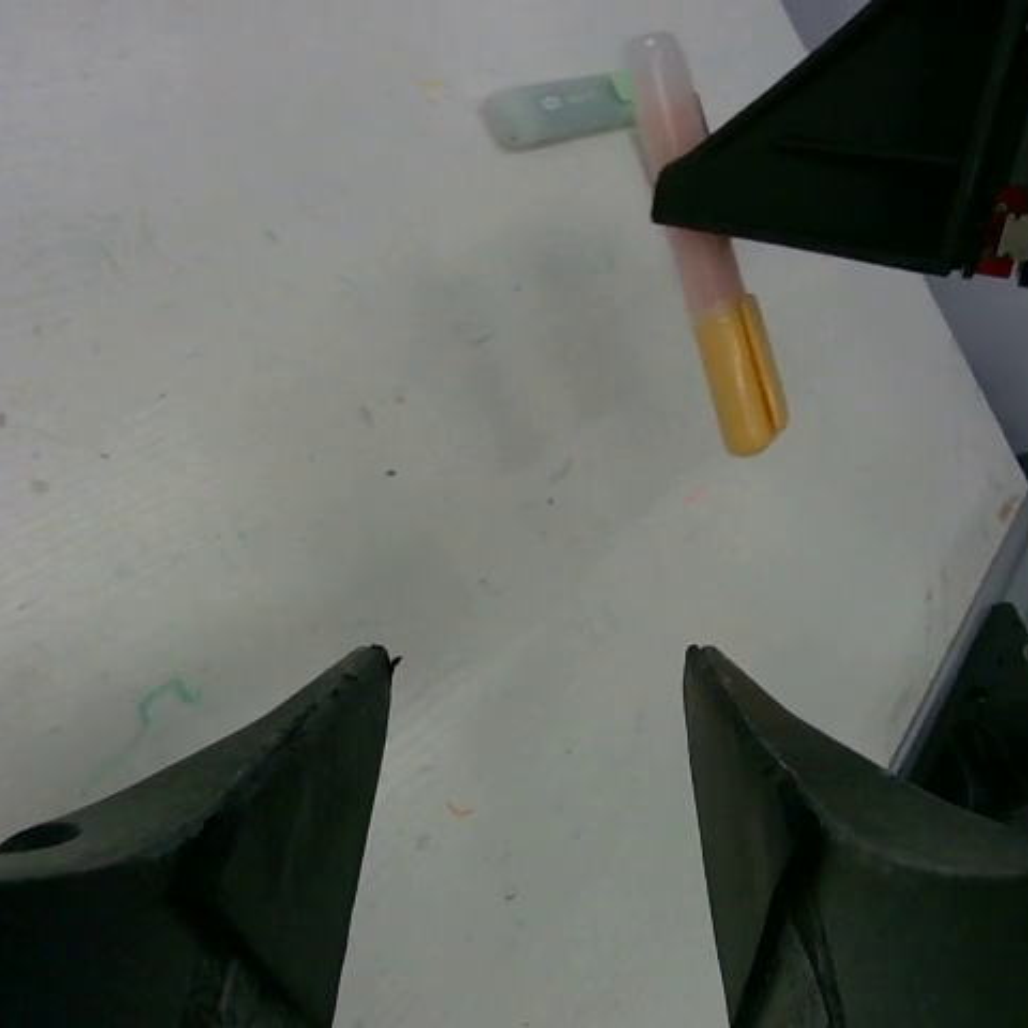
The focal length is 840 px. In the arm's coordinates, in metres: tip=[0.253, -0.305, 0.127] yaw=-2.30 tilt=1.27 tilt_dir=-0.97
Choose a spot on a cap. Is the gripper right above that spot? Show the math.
Cap: at (746, 375)
Spot straight below the gripper: (303, 722)
Gap right in the image ≈ 0.081 m
Gap up in the image ≈ 0.095 m
Image right, in the arm's axes = (cos(yaw), sin(yaw)) = (cos(-2.30), sin(-2.30)) = (-0.666, -0.746)
Image up, in the arm's axes = (-sin(yaw), cos(yaw)) = (0.746, -0.666)
Move = gap right * image right + gap up * image up = 0.081 * (-0.666, -0.746) + 0.095 * (0.746, -0.666) = (0.017, -0.124) m
New position = tip + move = (0.253, -0.305) + (0.017, -0.124) = (0.270, -0.429) m
Length of the move = sqrt(0.017^2 + (-0.124)^2) = 0.125 m
Lined up (within 0.02 m)? 0.125 >= 0.02, so no
